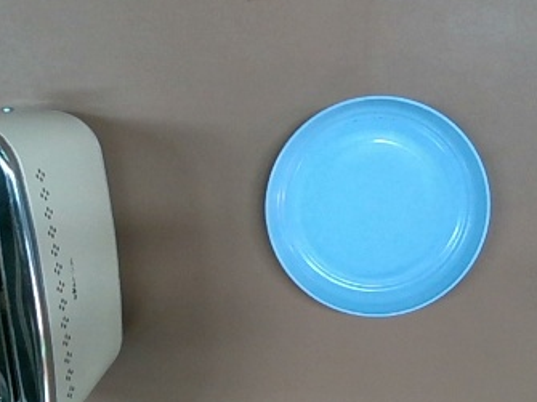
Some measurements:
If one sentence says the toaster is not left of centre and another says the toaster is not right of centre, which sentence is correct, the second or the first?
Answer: the second
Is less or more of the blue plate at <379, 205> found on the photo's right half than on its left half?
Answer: more
